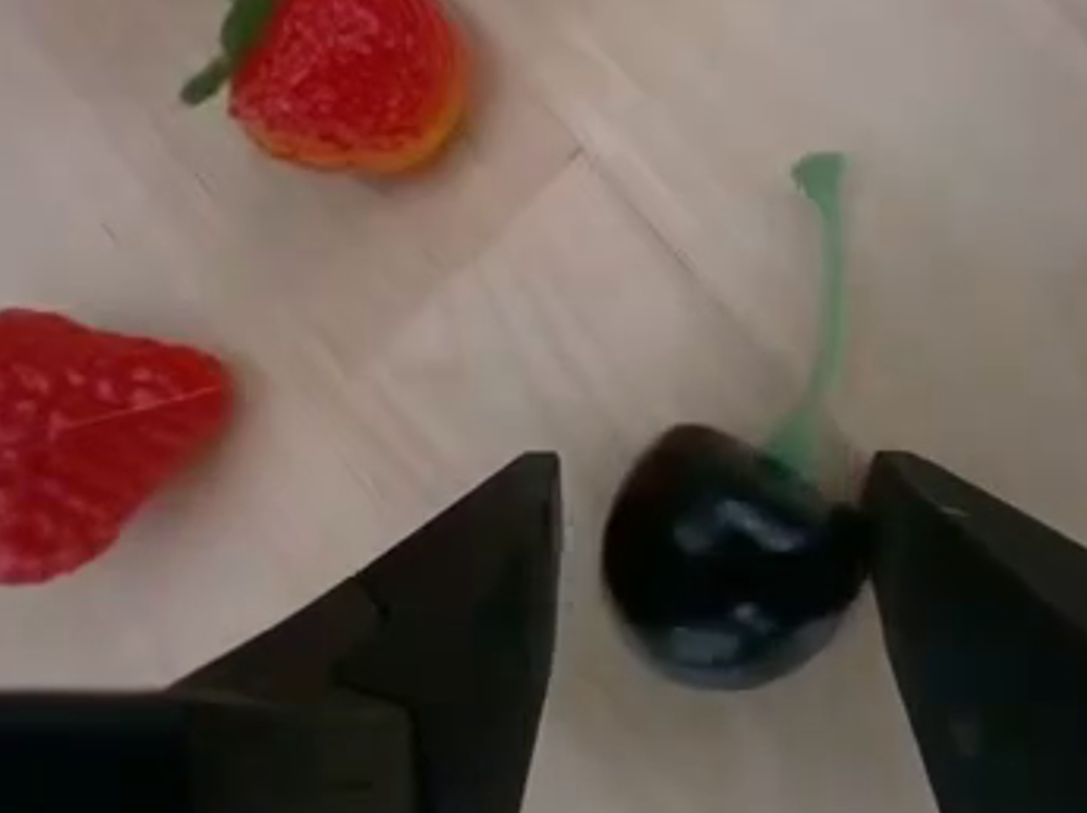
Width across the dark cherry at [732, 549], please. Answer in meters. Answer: 0.024 m
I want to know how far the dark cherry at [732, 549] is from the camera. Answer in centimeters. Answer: 9.4 cm
